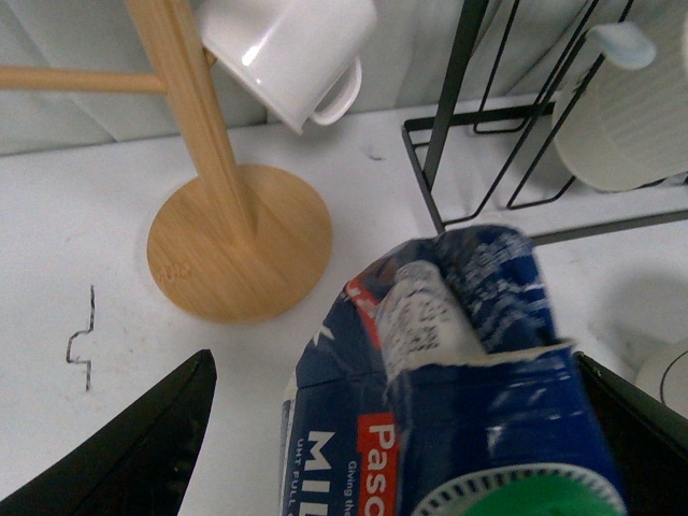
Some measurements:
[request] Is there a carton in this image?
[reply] Yes.
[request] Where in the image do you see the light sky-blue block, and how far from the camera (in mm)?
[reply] I can't find the light sky-blue block in this picture.
